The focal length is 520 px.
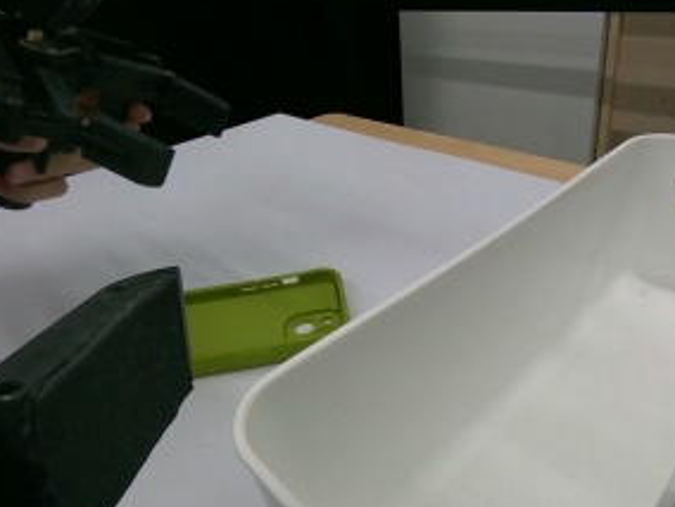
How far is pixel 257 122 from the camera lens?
0.757 meters

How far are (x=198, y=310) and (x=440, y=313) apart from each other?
0.204 metres

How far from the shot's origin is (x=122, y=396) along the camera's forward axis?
7.6cm

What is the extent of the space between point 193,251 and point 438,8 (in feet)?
3.790

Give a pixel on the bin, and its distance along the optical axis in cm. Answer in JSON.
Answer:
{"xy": [554, 367], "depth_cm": 25.6}

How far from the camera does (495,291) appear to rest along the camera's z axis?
0.211 m

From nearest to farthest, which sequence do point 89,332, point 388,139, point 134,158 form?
point 89,332 < point 134,158 < point 388,139

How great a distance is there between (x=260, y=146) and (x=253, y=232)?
239 mm

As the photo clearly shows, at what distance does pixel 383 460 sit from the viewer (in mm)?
193

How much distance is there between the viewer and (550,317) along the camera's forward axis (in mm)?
257

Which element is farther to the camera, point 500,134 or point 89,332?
point 500,134

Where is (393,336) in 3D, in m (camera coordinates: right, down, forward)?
(0.019, 0.028, 0.176)

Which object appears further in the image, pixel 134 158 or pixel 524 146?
pixel 524 146

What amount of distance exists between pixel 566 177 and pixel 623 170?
24.4cm

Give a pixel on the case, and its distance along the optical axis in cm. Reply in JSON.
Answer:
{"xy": [260, 317], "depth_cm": 33.1}

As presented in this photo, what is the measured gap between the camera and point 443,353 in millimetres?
199

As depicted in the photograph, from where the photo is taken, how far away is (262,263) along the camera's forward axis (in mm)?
400

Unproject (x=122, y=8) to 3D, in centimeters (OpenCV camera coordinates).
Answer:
(-43.0, -49.5, 108.4)

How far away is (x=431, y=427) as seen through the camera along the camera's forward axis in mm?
209
